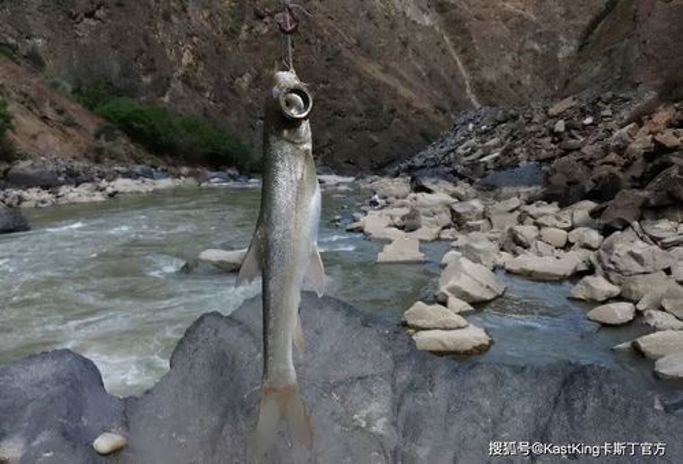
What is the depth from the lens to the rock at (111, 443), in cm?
337.7
